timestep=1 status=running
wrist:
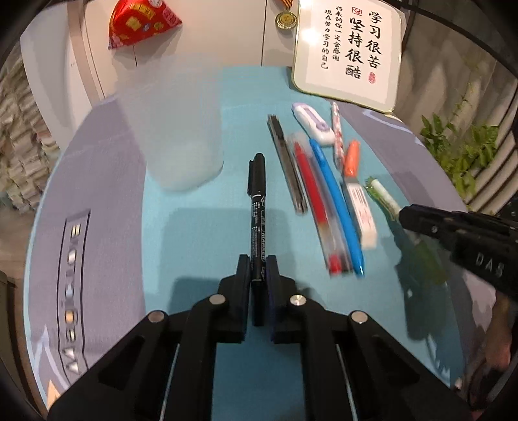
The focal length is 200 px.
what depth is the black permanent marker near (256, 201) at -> about 14.5 cm
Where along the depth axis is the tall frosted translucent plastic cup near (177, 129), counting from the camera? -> about 10.8 cm
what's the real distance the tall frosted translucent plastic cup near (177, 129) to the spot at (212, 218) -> about 7.0 cm
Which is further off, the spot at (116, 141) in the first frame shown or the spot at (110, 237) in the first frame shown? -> the spot at (116, 141) in the first frame shown
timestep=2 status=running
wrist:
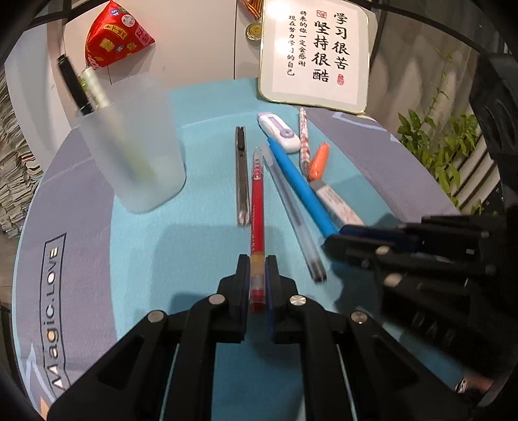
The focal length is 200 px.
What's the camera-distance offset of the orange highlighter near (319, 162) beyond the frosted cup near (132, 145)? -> about 7.9 cm
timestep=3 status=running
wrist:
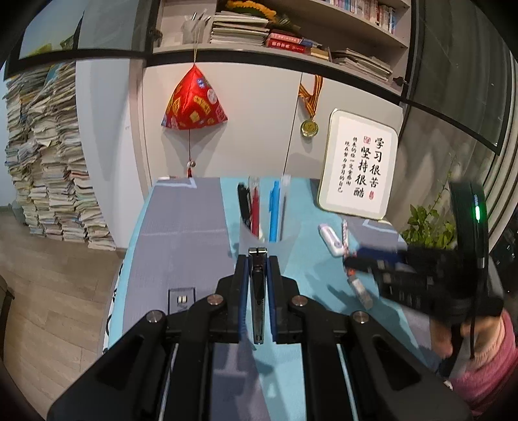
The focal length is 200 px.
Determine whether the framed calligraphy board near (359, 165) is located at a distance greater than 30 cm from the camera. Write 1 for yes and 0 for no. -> 1
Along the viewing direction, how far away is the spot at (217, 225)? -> about 36.4 cm
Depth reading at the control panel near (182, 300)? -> about 23.6 cm
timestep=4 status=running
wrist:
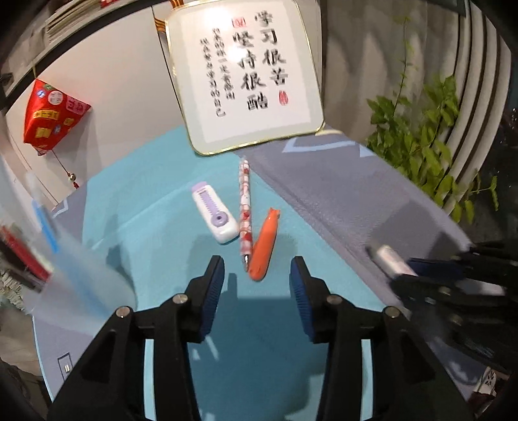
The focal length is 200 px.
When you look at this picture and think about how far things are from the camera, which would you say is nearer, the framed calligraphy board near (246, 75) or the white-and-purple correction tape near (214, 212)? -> the white-and-purple correction tape
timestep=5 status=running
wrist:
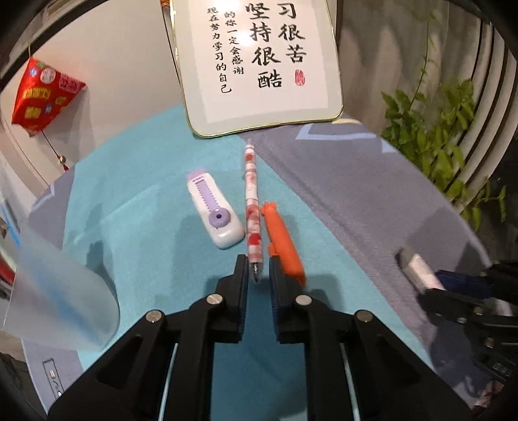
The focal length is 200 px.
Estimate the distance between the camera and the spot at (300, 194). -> about 16.3 cm
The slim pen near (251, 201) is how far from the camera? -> about 15.2 cm
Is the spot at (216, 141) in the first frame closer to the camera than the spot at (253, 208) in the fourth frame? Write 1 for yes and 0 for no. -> 1
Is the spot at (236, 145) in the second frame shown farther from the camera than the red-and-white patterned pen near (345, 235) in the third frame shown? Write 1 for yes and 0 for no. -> 0
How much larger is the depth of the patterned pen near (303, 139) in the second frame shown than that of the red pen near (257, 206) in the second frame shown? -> about 5.6 cm
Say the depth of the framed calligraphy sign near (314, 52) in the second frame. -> about 23.7 cm
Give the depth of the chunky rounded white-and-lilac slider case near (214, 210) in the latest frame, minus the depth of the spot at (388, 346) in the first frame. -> 9.2 cm
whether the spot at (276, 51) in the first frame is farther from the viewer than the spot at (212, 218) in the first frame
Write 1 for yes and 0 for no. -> 1
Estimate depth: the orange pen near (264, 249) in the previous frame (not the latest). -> about 15.5 cm
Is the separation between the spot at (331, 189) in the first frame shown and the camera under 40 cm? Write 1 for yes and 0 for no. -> 1
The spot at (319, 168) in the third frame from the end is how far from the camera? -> about 77.7 cm
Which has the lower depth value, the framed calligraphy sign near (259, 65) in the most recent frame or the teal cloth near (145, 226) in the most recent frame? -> the teal cloth
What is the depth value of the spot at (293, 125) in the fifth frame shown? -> about 22.1 cm
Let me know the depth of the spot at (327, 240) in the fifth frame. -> about 13.9 cm
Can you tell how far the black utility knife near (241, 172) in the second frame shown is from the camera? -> about 17.5 cm
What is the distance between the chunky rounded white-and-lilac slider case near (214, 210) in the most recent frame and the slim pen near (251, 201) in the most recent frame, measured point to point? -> about 3.1 cm
